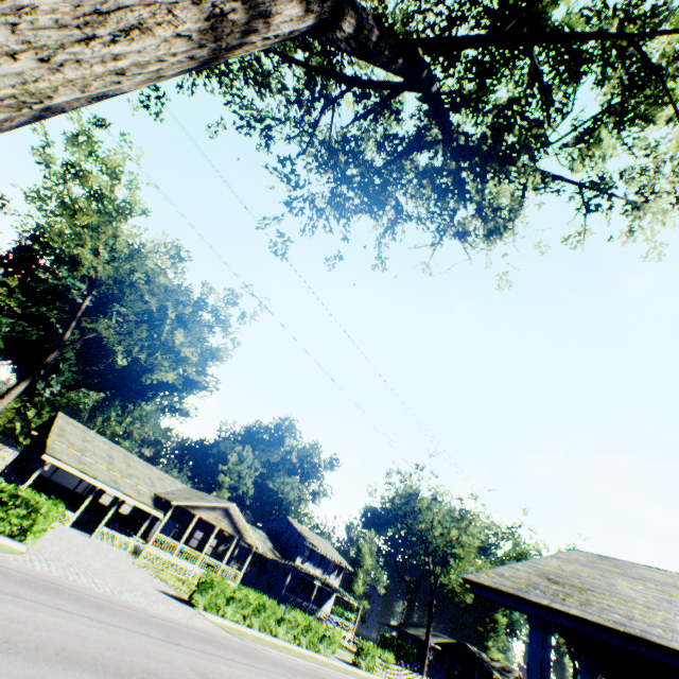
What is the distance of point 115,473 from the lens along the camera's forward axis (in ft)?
99.6

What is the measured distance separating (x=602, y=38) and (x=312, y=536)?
59199 millimetres

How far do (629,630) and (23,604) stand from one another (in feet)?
48.9

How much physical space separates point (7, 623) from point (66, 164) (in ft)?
83.2

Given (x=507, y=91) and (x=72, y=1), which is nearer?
(x=72, y=1)

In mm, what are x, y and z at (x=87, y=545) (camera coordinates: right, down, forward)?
(-16630, 13619, 22406)

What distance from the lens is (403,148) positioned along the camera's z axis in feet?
32.6

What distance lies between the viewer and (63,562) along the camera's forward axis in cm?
1595

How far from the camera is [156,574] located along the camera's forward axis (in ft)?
81.3

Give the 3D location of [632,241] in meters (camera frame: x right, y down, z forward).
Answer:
(8.90, -2.98, 10.30)

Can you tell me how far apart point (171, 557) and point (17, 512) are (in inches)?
672

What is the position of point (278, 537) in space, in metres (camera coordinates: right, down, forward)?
(-9.18, 29.76, 51.06)

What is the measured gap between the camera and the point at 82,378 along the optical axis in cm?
5034

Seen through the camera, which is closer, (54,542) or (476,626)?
(54,542)

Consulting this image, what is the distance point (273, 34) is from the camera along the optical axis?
7.64 feet

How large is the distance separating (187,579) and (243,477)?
114 ft

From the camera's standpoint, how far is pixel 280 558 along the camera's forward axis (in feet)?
145

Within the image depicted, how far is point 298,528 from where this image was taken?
49.8m

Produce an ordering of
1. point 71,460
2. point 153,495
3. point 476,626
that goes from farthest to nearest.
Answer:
point 476,626 > point 153,495 > point 71,460

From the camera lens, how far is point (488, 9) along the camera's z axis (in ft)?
24.6

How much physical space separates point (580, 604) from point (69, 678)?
10846mm

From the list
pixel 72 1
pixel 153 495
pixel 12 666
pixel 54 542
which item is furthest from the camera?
pixel 153 495
